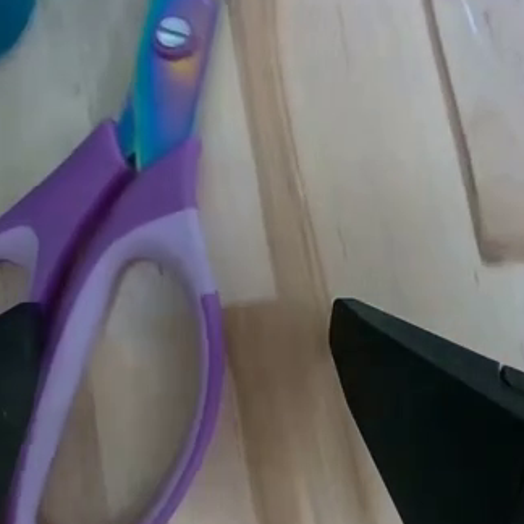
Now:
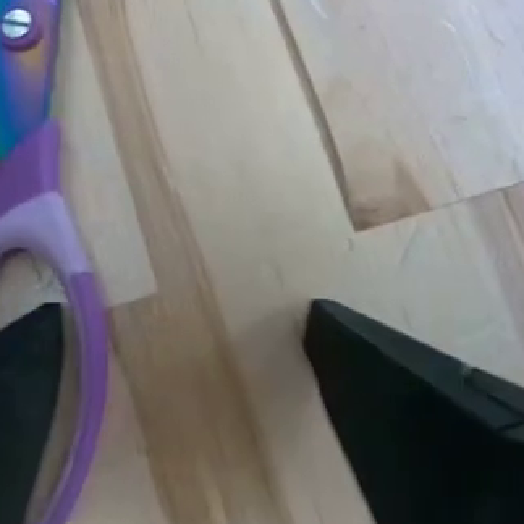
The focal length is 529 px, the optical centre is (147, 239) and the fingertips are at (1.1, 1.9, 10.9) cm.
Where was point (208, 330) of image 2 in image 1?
[321, 339]
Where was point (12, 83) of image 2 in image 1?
[161, 92]
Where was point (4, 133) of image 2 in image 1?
[147, 143]
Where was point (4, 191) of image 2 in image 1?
[142, 202]
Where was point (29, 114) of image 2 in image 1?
[175, 127]
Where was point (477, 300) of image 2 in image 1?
out of view
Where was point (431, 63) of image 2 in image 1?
out of view
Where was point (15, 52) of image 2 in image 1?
[168, 61]
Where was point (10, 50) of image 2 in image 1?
[163, 59]
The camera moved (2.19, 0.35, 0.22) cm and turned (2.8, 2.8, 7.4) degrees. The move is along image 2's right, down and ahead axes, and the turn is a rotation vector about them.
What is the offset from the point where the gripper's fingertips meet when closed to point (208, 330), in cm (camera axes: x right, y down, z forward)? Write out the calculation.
Same point in image 1: (321, 339)
Lens distortion: small
Without the rotation = (321, 339) rotated by (-2.8, -2.8, -7.4) degrees = (307, 343)
Disparity in x = 307 - 208 = 99 px
Pixels from centre = 307 - 147 = 160 px
Depth = (focal length * move right - pixels from centre * move ahead) / disparity = (529 * 2.19 - 160 * 0.22) / 99 = (1158.51 - 35.2) / 99 = 1123.31 / 99 = 11.3 cm
Right of the camera = (x - centre x) * depth / focal length = (208 - 147) * 11.3 / 529 = 1.3 cm
Down from the camera = (y - centre y) * depth / focal length = (330 - 239) * 11.3 / 529 = 1.9 cm
From the fingertips = (right, down, depth) - fingertips = (1.3, 1.9, 11.3) - (1.1, 1.9, 10.9) = (0.2, 0.0, 0.4) cm
Between the fingers? yes
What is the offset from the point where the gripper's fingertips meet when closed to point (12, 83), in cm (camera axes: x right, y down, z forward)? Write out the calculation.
Same point in image 1: (161, 92)
Lens distortion: small
Without the rotation = (161, 92) rotated by (-2.8, -2.8, -7.4) degrees = (118, 120)
Disparity in x = 118 - 12 = 106 px
Pixels from centre = 118 - 147 = -29 px
Depth = (focal length * move right - pixels from centre * move ahead) / disparity = (529 * 2.19 - (-29) * 0.22) / 106 = (1158.51 - (-6.38)) / 106 = 1164.89 / 106 = 11.0 cm
Right of the camera = (x - centre x) * depth / focal length = (12 - 147) * 11.0 / 529 = -2.8 cm
Down from the camera = (y - centre y) * depth / focal length = (83 - 239) * 11.0 / 529 = -3.2 cm
From the fingertips = (right, down, depth) - fingertips = (-2.8, -3.2, 11.0) - (1.1, 1.9, 10.9) = (-3.9, -5.1, 0.1) cm
Between the fingers? no
